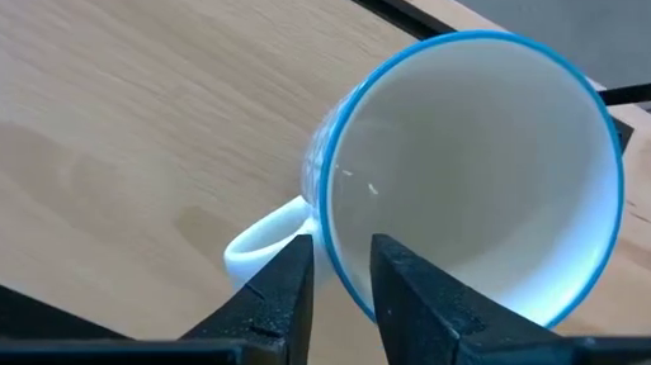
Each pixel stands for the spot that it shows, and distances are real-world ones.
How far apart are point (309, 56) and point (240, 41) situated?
0.034 metres

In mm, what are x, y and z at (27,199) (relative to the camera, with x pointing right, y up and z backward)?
(-140, -8, -187)

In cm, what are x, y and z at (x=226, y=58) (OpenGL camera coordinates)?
(-4.8, 6.0, -20.1)

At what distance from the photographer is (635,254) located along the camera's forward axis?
0.954 ft

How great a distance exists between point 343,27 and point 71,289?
0.606 ft

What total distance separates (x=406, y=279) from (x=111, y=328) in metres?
0.176

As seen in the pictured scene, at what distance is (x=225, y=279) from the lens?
20.4 cm

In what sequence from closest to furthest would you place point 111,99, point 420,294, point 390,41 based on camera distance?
point 420,294 < point 111,99 < point 390,41

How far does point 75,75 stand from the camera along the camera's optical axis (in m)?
0.189

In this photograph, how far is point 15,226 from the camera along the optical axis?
0.612 ft

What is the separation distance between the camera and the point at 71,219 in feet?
0.626

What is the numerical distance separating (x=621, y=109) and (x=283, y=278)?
30.1cm

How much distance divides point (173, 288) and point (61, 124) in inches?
3.68

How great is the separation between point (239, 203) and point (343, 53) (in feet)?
0.301

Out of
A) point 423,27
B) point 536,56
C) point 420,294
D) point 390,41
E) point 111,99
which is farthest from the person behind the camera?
point 423,27

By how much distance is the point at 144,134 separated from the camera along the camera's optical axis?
0.195m

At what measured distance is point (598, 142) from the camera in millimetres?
124

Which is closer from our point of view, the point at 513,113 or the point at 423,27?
the point at 513,113

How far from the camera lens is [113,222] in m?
0.194

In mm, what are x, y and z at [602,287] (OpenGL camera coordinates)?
(190, -72, -286)

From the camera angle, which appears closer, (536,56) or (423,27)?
(536,56)

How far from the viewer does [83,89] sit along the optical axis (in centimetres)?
19.0

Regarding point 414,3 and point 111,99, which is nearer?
point 111,99
